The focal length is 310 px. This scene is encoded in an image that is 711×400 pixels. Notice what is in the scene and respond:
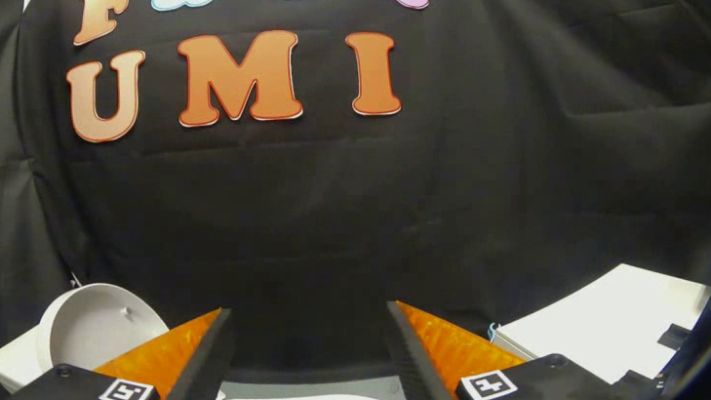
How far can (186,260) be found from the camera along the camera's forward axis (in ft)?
3.20

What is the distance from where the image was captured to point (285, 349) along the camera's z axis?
3.798ft

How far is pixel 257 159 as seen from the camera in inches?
37.84

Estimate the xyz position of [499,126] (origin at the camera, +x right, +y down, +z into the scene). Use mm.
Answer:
(573, -312, 1102)

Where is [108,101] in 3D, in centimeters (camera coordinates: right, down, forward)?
(-83.3, -37.6, 77.5)

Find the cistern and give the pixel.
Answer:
[13,367]

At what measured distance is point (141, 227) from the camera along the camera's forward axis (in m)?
0.91

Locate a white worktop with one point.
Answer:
(612, 323)

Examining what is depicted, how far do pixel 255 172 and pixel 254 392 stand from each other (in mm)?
1398

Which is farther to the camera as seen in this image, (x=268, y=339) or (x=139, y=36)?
(x=268, y=339)

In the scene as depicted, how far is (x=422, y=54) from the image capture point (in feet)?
3.41

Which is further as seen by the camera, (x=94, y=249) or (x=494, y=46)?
(x=494, y=46)

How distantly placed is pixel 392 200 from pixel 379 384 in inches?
43.63

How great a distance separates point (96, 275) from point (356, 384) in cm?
134.7

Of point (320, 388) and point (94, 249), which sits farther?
point (320, 388)

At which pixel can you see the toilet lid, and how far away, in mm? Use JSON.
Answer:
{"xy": [96, 329], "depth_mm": 351}

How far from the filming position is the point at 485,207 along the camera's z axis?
1.15m

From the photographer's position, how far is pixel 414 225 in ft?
3.70

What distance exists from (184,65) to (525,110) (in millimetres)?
1276

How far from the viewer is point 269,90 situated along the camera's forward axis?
92.5 centimetres
